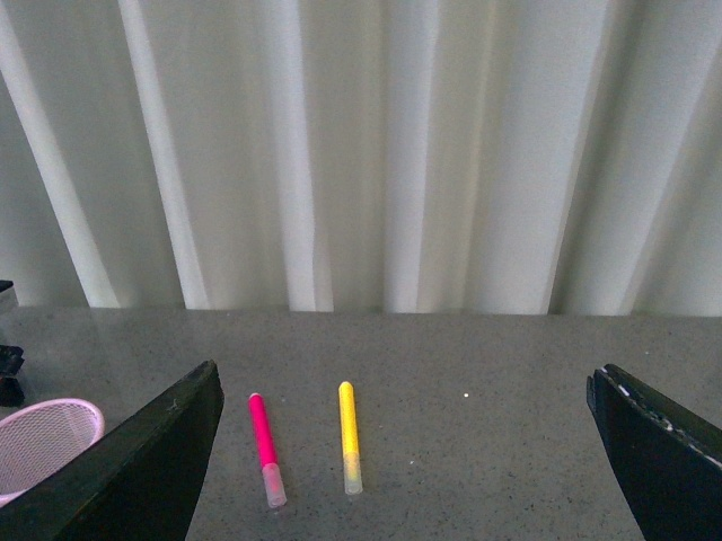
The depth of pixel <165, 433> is 77 millimeters.
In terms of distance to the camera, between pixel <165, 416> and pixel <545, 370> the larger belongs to pixel <545, 370>.
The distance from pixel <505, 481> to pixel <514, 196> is 339 millimeters.
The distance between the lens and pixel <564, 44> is 475 millimeters.
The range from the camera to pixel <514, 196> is 571 millimeters.
